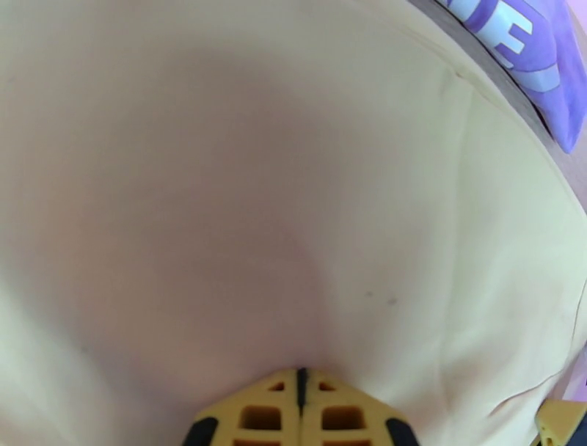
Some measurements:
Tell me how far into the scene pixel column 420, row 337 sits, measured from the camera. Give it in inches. 4.2
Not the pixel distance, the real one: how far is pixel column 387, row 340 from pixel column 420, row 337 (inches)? 0.7
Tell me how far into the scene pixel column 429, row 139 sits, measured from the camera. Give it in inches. 3.8
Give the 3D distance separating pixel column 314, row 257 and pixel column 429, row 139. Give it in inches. 2.3
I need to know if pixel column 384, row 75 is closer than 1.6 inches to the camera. no
